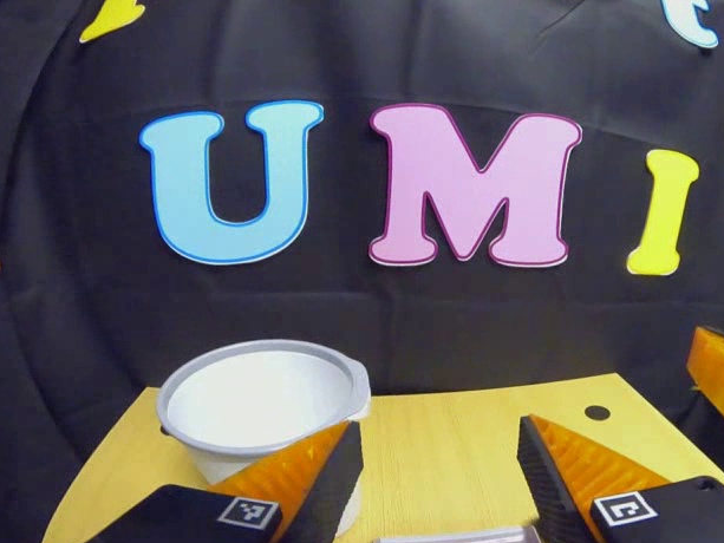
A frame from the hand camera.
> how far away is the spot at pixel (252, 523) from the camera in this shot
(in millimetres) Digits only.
64
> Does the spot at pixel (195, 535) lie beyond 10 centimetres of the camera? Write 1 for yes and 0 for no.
0
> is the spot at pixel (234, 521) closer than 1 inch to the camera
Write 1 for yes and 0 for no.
0
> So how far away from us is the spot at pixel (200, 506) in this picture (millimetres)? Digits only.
69
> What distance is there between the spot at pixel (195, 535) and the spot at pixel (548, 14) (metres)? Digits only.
0.683
